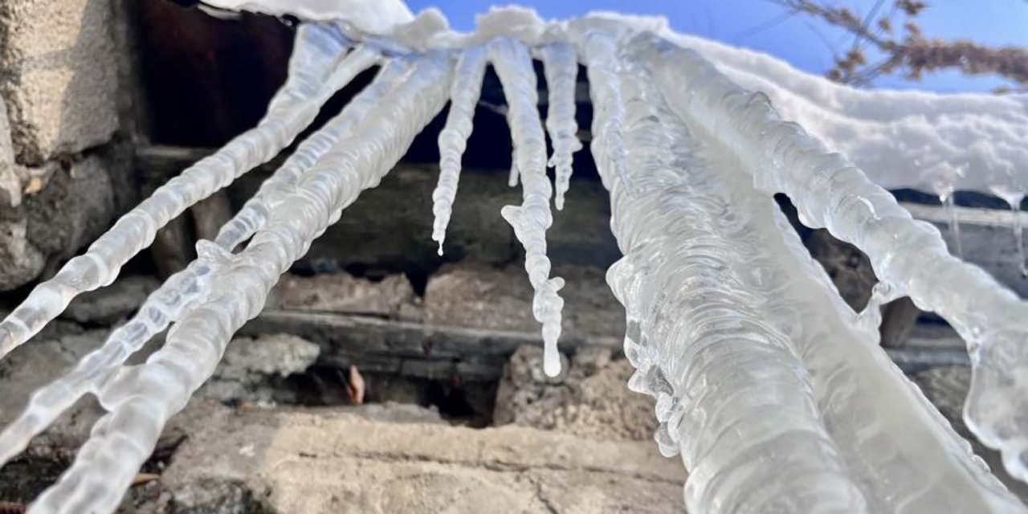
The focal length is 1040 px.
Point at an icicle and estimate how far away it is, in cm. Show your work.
Position in the image: (532, 187)
Endpoints: (507, 39), (554, 375)
Span in pixels = √((554 - 507)² + (375 - 39)²) = 339 px
Real span ≈ 38.0 cm
Depth = focal length · real span / span in pixels = 1040 · 38.0 / 339 = 116.6 cm
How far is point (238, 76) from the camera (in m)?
1.70
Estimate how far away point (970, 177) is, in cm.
153.3
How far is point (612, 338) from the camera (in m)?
1.62
